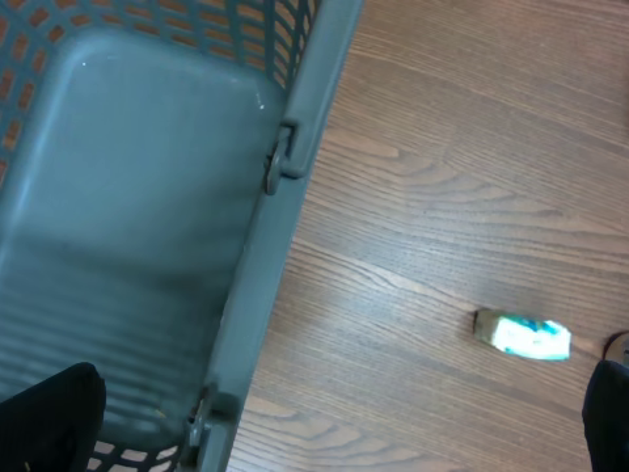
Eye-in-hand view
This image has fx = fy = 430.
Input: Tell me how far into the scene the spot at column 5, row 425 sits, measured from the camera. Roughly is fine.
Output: 7 cm
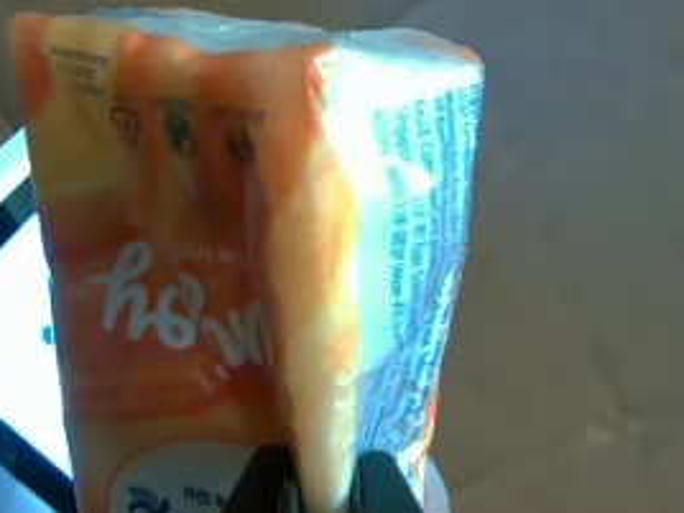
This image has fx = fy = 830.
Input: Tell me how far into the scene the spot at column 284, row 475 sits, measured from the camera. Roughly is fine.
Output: 9 cm
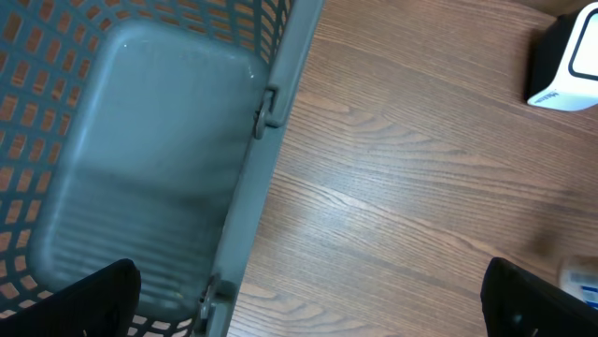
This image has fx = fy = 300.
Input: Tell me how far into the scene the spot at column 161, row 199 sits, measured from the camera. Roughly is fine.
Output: 40 cm
